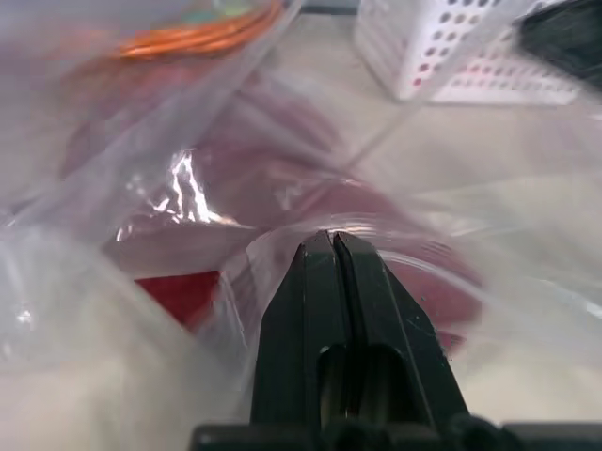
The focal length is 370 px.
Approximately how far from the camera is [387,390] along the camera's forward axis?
0.061 m

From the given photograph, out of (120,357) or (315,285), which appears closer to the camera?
(315,285)

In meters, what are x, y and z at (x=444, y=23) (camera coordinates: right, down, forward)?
(0.122, -0.173, 0.311)

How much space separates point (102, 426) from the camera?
134 millimetres

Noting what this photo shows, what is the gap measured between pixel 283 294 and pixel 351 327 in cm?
1.5

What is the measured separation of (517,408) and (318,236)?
0.140 meters

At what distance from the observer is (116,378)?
0.145 m

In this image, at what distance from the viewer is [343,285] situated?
0.073 m

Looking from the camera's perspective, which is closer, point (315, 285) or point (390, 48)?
point (315, 285)

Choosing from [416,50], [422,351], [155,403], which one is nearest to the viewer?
[422,351]

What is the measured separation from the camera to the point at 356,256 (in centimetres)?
7.8

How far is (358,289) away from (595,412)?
0.174 m

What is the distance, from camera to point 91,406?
13.8 centimetres

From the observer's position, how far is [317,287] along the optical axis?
7.0 cm

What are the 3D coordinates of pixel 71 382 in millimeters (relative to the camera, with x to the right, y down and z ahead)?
(-89, 61, 142)

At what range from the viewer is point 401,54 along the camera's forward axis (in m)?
0.349

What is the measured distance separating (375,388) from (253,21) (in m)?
0.286

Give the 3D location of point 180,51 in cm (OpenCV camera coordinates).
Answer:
(-7.9, -11.6, 24.2)

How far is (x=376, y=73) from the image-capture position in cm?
40.1

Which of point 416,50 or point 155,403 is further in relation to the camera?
point 416,50

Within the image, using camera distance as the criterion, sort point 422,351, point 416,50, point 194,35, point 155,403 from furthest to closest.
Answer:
point 416,50 → point 194,35 → point 155,403 → point 422,351

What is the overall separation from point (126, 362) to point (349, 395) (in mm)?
119

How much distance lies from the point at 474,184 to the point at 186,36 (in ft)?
0.759
